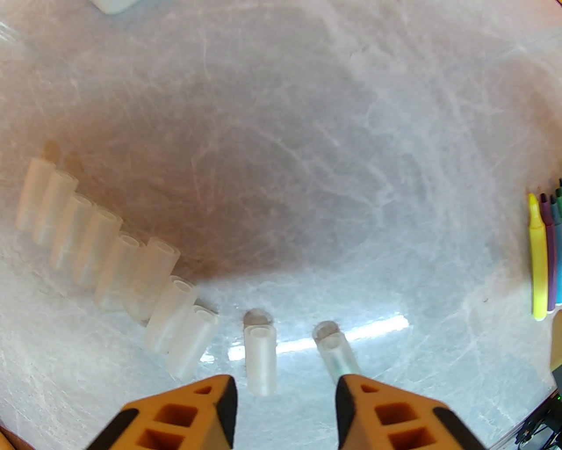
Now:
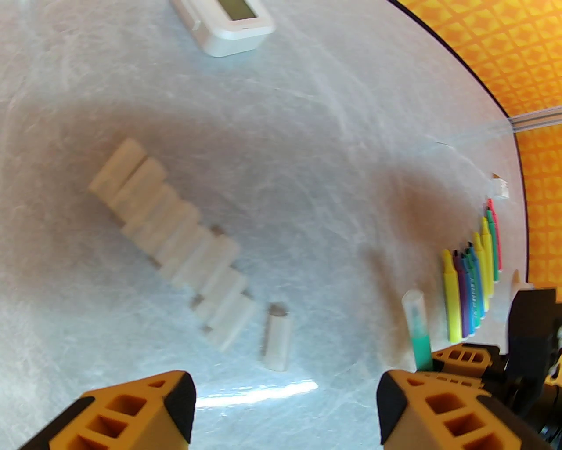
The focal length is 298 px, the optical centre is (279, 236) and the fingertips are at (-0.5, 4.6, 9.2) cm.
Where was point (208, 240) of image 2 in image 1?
[131, 251]
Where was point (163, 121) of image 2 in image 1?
[69, 116]
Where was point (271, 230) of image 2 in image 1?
[228, 212]
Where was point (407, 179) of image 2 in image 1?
[462, 92]
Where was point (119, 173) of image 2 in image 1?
[36, 197]
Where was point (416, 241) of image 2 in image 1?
[485, 185]
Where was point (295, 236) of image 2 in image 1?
[269, 214]
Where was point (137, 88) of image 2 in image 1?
[43, 93]
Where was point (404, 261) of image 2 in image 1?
[469, 219]
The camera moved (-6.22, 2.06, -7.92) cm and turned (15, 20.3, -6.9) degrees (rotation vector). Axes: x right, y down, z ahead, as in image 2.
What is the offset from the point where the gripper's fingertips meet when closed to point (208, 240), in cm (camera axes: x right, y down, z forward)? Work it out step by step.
In image 1: (131, 251)
Lens distortion: small
Without the rotation = (131, 251) rotated by (-15, -20.3, 6.9) degrees = (-58, 318)
Disparity in x = -58 − 208 = -266 px
Pixels from centre = -58 − 279 = -337 px
Depth = (focal length × move right − pixels from centre × move ahead) / disparity = (298 × (-6.22) − (-337) × (-7.92)) / (-266) = (-1853.56 − 2669.04) / (-266) = -4522.6 / (-266) = 17.0 cm
Right of the camera = (x − centre x) × depth / focal length = (208 − 279) × 17.0 / 298 = -4.1 cm
Down from the camera = (y − centre y) × depth / focal length = (240 − 236) × 17.0 / 298 = 0.2 cm
Offset = (right, down, depth) − fingertips = (-4.1, 0.2, 17.0) − (-0.5, 4.6, 9.2) = (-3.6, -4.4, 7.8) cm
Between the fingers? no
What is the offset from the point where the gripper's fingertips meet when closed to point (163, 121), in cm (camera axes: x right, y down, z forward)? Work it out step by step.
In image 1: (69, 116)
Lens distortion: too large to triangulate
Depth by eye ≈ 16.0 cm
Right of the camera ≈ -7.1 cm
Down from the camera ≈ -7.1 cm
Offset = (right, down, depth) − fingertips = (-7.1, -7.1, 16.0) − (-0.5, 4.6, 9.2) = (-6.6, -11.7, 6.8) cm
Between the fingers? no
